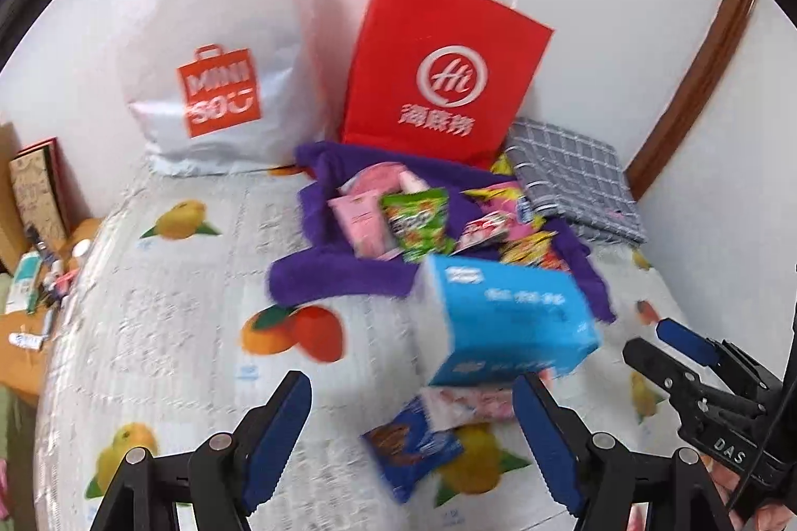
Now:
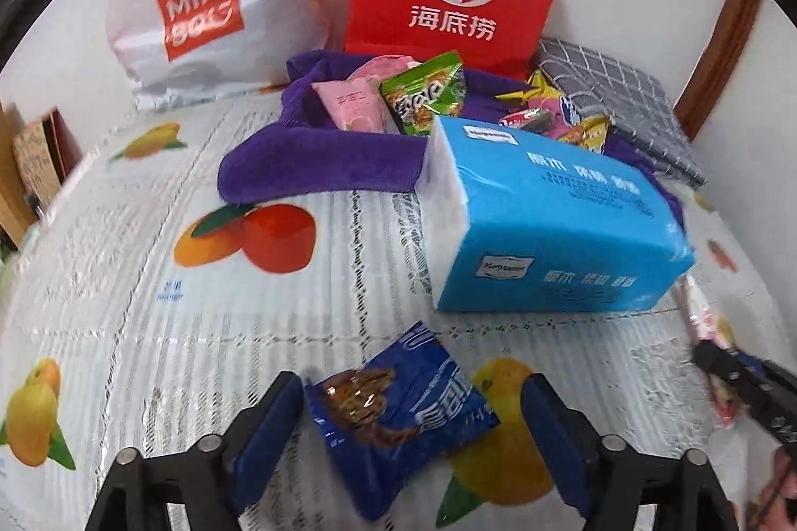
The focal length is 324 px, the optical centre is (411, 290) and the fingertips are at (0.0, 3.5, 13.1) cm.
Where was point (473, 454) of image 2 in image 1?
[452, 467]
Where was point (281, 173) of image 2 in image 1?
[316, 285]
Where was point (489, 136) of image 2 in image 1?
[463, 277]
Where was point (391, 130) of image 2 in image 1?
[389, 244]
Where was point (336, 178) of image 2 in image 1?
[355, 289]
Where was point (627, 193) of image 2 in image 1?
[552, 307]
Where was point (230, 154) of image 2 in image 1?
[275, 267]
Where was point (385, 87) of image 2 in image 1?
[384, 202]
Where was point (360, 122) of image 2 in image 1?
[368, 241]
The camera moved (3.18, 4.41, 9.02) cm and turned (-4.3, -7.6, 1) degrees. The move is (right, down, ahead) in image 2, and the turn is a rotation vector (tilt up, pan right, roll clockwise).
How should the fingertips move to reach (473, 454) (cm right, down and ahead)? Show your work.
Same point in image 1: (452, 467)
Lens distortion: noticeable, but triangulation still works here
Without the rotation = (452, 467) rotated by (4.3, 7.6, -1) degrees = (497, 440)
Disparity in x = 497 - 473 = 24 px
Pixels from centre = 497 - 411 = 86 px
Depth = (focal length * move right - pixels from centre * move ahead) / disparity = (324 * 3.18 - 86 * 9.02) / 24 = (1030.32 - 775.72) / 24 = 254.6 / 24 = 10.6 cm
Right of the camera: about 2.3 cm
Down from the camera: about 6.0 cm
Offset = (right, down, depth) - fingertips = (2.3, 6.0, 10.6) - (0.0, 3.5, 13.1) = (2.3, 2.5, -2.5) cm
Between the fingers? maybe
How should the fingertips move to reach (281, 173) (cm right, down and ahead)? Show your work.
Same point in image 1: (316, 285)
Lens distortion: too large to triangulate
Depth: about 16.5 cm
Right of the camera: about -7.4 cm
Down from the camera: about -6.6 cm
Offset = (right, down, depth) - fingertips = (-7.4, -6.6, 16.5) - (0.0, 3.5, 13.1) = (-7.4, -10.1, 3.4) cm
Between the fingers? no
